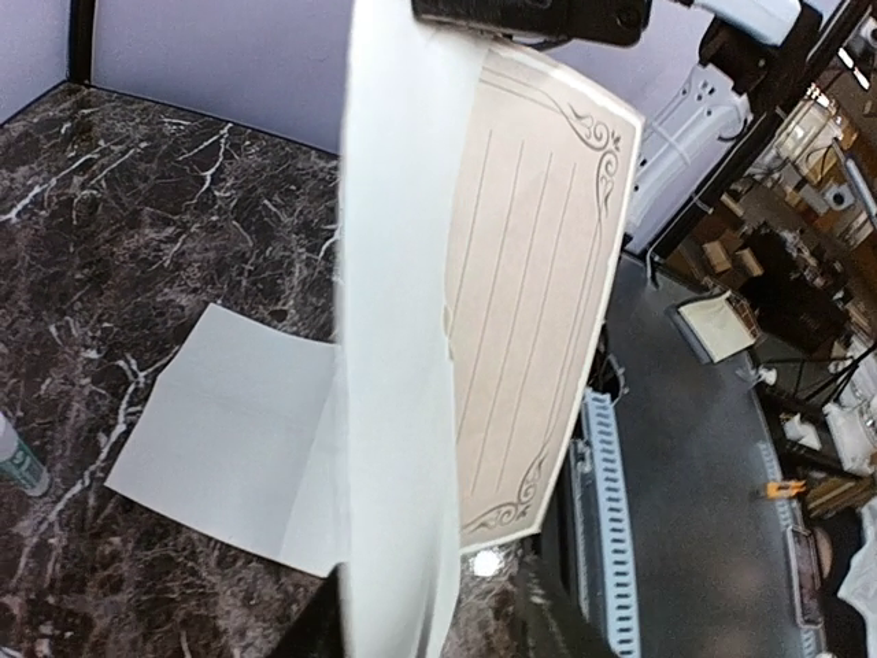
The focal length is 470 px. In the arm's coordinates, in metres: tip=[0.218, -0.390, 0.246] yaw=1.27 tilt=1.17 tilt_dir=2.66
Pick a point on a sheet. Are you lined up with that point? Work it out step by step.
Sheet: at (233, 453)
Where the gripper would land, going straight down: (299, 634)
Error right in the picture ≈ -0.062 m
Error up in the picture ≈ 0.120 m
Picture right, in the arm's axes = (cos(yaw), sin(yaw)) = (cos(1.27), sin(1.27)) = (0.296, 0.955)
Picture up, in the arm's axes = (-sin(yaw), cos(yaw)) = (-0.955, 0.296)
Move = error right × picture right + error up × picture up = -0.062 × (0.296, 0.955) + 0.120 × (-0.955, 0.296) = (-0.133, -0.024) m
Target = tip + move = (0.218, -0.390) + (-0.133, -0.024) = (0.085, -0.414) m
Distance to move = √((-0.133)² + (-0.024)²) = 0.135 m
Lined up (within 0.02 m)? 0.135 ≥ 0.02, so no
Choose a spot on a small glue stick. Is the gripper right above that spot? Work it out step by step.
Small glue stick: at (32, 476)
Where the gripper would land, going straight down: (299, 634)
Error right in the picture ≈ -0.192 m
Error up in the picture ≈ 0.054 m
Picture right, in the arm's axes = (cos(yaw), sin(yaw)) = (cos(1.27), sin(1.27)) = (0.296, 0.955)
Picture up, in the arm's axes = (-sin(yaw), cos(yaw)) = (-0.955, 0.296)
Move = error right × picture right + error up × picture up = -0.192 × (0.296, 0.955) + 0.054 × (-0.955, 0.296) = (-0.108, -0.167) m
Target = tip + move = (0.218, -0.390) + (-0.108, -0.167) = (0.110, -0.557) m
Distance to move = √((-0.108)² + (-0.167)²) = 0.199 m
Lined up (within 0.02 m)? 0.199 ≥ 0.02, so no
